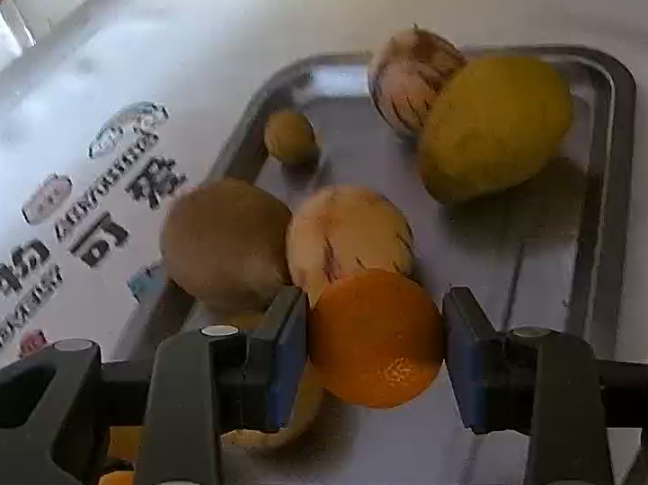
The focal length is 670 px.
**Question:** Please work out how wide the yellow fruit near (500, 119) is.
**Answer:** around 65 mm

**Question:** Distance between the yellow fruit near (500, 119) and the metal tray near (539, 248) please
**Answer:** around 53 mm

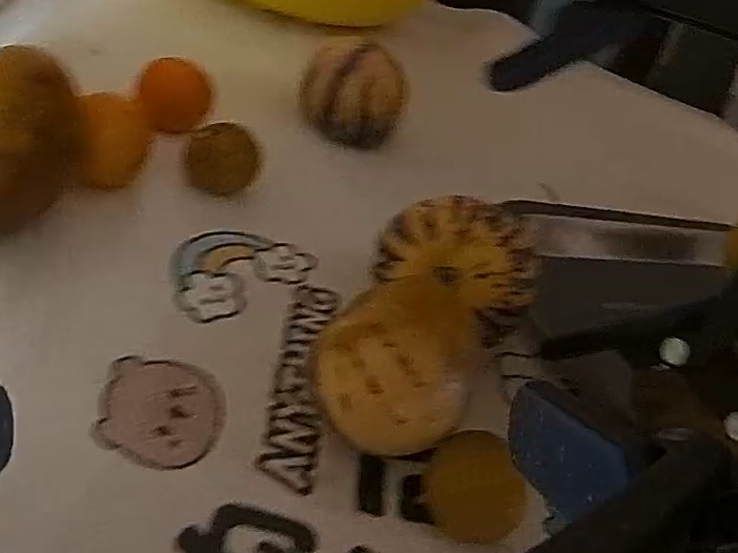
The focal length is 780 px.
**Question:** Please work out how wide the striped fruit near (355, 83) is.
**Answer:** around 47 mm

**Question:** Distance between the striped fruit near (355, 83) and the large brownish fruit near (4, 130) please
**Answer:** around 169 mm

